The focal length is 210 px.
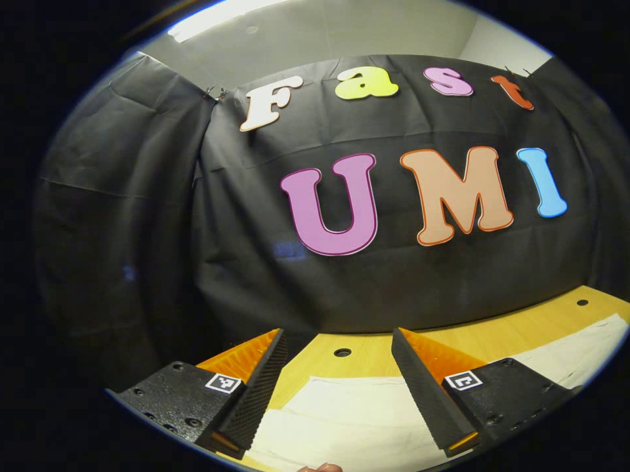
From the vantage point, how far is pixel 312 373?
44.0 centimetres

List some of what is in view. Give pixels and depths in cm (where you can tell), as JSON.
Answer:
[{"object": "trousers", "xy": [346, 420]}, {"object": "desk", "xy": [372, 354], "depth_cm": 47.8}]

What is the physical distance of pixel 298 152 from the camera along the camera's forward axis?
2.052 feet

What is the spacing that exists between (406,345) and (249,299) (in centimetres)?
69.2

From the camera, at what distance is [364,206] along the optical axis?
558 millimetres

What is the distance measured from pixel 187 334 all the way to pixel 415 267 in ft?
2.793

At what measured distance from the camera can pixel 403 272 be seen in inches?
20.95

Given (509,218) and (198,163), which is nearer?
(509,218)

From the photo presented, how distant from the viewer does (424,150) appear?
485mm

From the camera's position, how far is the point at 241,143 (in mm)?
697

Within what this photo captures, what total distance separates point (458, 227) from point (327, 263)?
0.395 metres

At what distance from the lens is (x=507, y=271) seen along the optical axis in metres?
0.407

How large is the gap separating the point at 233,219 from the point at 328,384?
25.29 inches

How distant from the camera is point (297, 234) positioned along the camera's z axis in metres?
0.648

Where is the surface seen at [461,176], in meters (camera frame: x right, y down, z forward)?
(0.394, -0.192, 0.455)

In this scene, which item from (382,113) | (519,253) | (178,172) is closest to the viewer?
(519,253)

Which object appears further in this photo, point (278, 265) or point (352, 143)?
point (278, 265)

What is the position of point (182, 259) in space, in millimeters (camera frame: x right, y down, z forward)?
(-512, 95, 690)
